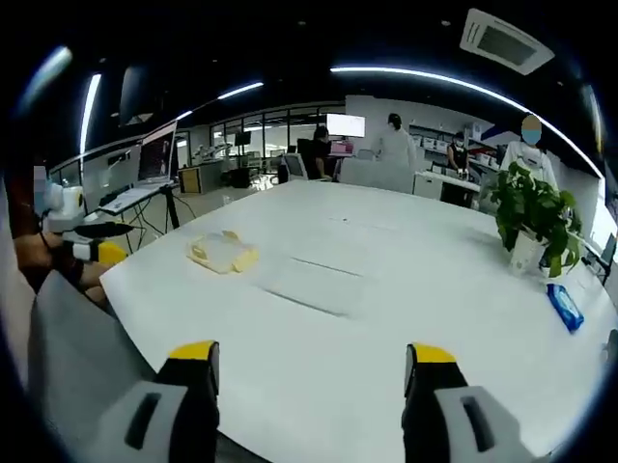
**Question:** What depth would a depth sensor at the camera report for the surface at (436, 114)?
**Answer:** 3.29 meters

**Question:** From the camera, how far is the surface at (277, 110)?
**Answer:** 4.63 meters

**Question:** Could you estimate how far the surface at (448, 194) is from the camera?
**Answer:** 2.95 meters

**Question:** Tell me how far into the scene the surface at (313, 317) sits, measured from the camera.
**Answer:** 0.28 meters

